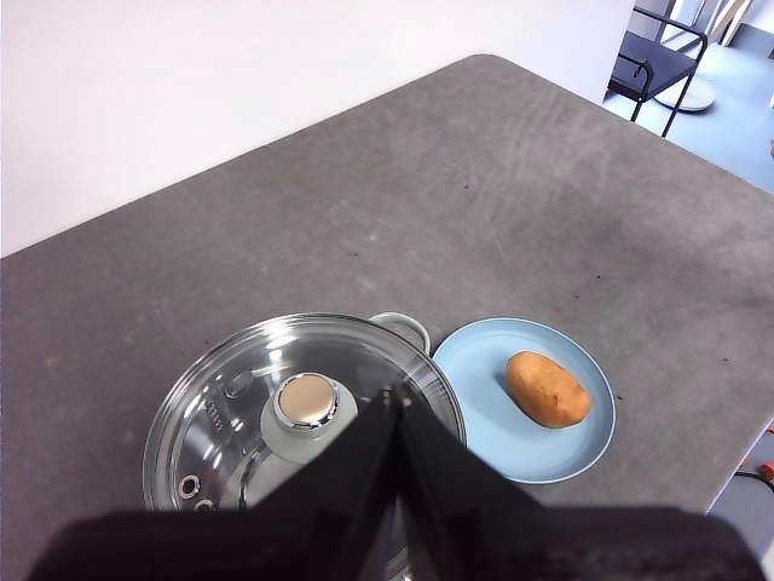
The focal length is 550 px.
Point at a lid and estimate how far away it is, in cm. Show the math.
Pixel: (211, 465)
Edges: (146, 447), (429, 360)
Apparent size = √((429 − 146)² + (447 − 360)²) = 296 px
Physical size ≈ 23.4 cm
Depth = focal length × physical size ÷ apparent size = 550 × 23.4 ÷ 296 = 43.5 cm
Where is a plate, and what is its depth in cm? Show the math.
Pixel: (530, 453)
Edges: (500, 318), (563, 479)
Apparent size = √((563 − 500)² + (479 − 318)²) = 173 px
Physical size ≈ 19.5 cm
Depth = focal length × physical size ÷ apparent size = 550 × 19.5 ÷ 173 = 62.0 cm
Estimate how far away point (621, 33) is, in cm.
159.3
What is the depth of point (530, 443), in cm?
57.5
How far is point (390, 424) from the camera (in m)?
0.11
